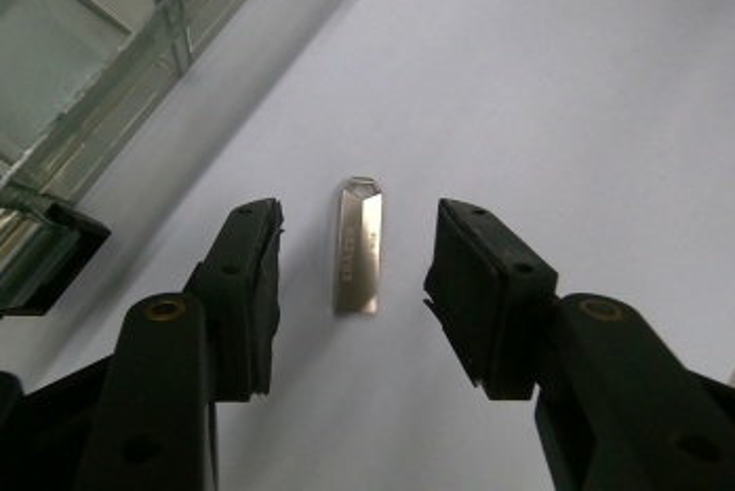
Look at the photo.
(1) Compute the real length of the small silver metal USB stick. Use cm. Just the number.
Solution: 3.9
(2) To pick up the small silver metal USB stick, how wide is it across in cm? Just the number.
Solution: 1.2
